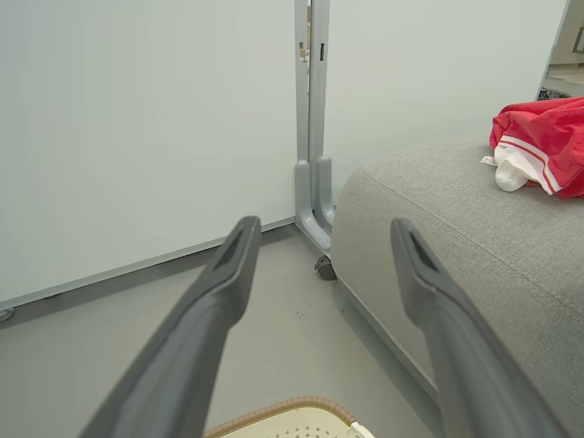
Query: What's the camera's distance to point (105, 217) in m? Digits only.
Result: 0.653
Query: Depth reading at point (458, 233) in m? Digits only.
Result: 0.382
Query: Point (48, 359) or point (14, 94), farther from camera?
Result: point (48, 359)
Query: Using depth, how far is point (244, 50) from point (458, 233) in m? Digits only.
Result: 0.508
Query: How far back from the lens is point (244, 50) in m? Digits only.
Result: 0.620
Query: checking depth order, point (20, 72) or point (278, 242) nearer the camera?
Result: point (20, 72)
